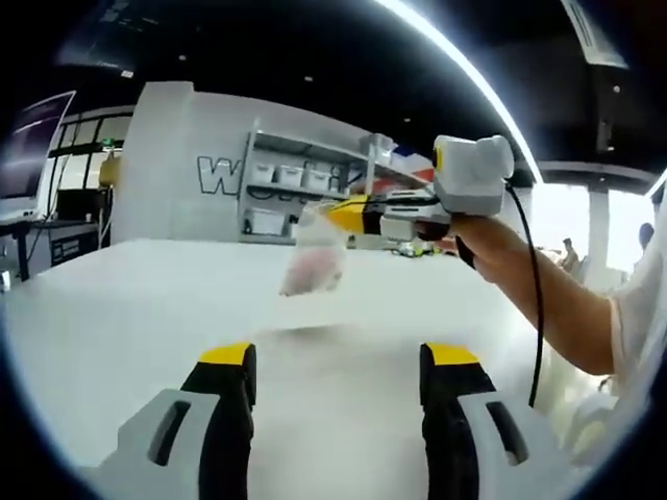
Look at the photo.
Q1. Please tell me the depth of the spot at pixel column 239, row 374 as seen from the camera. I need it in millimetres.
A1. about 75 mm

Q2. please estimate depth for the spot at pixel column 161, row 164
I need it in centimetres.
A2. about 185.9 cm

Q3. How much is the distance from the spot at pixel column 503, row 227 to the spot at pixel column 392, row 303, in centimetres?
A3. about 27.0 cm

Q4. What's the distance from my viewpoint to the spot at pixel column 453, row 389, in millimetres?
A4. about 60 mm

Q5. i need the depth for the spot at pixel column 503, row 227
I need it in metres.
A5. about 0.175 m

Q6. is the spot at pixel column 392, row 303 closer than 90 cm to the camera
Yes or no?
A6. yes

